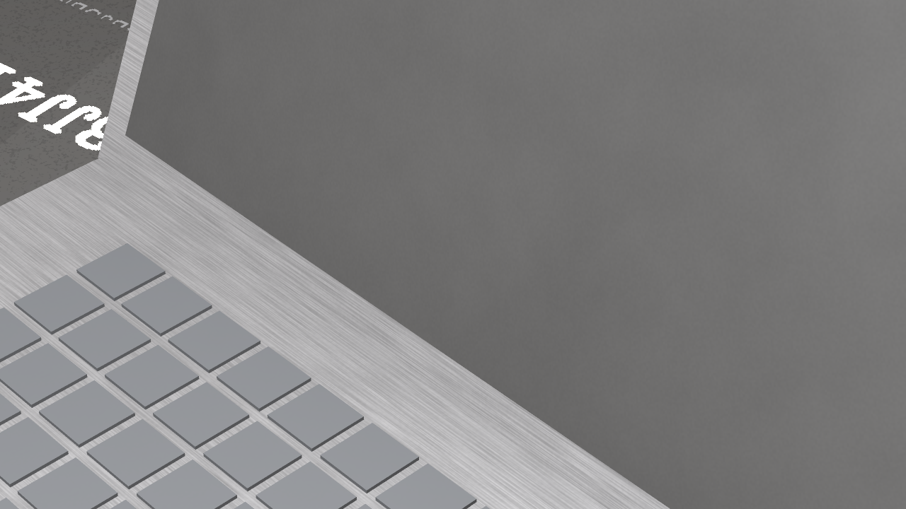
- nearer the camera? the surface at x=122, y=200 or the surface at x=520, y=273
[A] the surface at x=520, y=273
[B] the surface at x=122, y=200
- A
- How much distance separates the camera from the surface at x=863, y=227?
[A] 435mm
[B] 1663mm
[C] 3250mm
[D] 851mm
- A
- Depth to the surface at x=568, y=387, please.
[A] 834mm
[B] 490mm
[C] 288mm
[D] 1420mm
- B
- What is the Euclidean distance between the surface at x=608, y=139 and the surface at x=568, y=387?
[A] 36mm
[B] 146mm
[C] 57mm
[D] 92mm
- C
